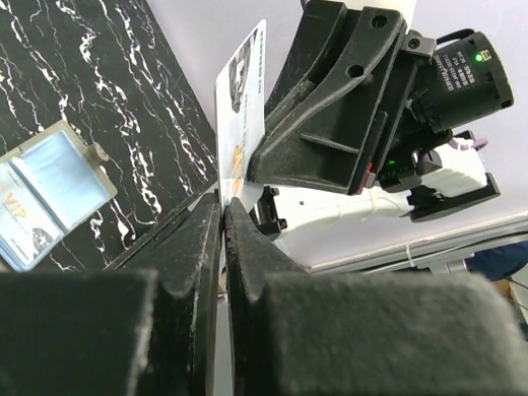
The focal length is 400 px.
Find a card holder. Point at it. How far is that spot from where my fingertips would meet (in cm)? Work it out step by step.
Where the fingertips would meet: pixel (222, 206), depth: about 14.9 cm
Card holder: pixel (14, 208), depth: about 37.3 cm
Ahead = object depth - fingertip depth = 37.3 - 14.9 = 22.4 cm
Right of the fingertips: about -19.9 cm
Down from the fingertips: about 3.1 cm
Distance = sqrt(ahead^2 + right^2 + down^2) = sqrt(22.4^2 + (-19.9)^2 + 3.1^2) = 30.1 cm
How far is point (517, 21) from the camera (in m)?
0.645
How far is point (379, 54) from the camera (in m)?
0.199
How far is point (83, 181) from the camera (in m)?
0.434
